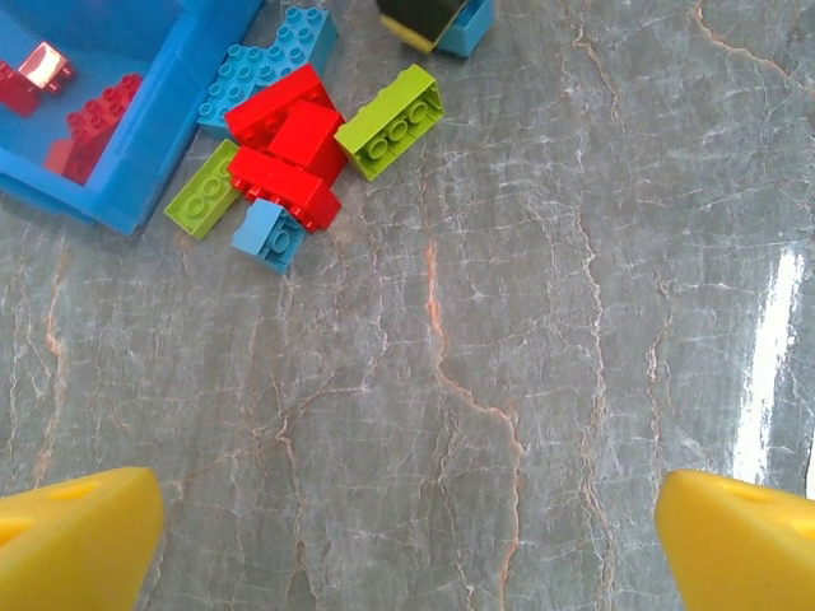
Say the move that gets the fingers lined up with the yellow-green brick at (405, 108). 0.002 m to the left and 0.049 m up
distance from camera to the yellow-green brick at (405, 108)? 0.286 m
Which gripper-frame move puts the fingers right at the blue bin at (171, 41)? 0.149 m to the left, 0.086 m up and 0.278 m forward
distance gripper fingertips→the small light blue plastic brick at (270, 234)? 0.217 m
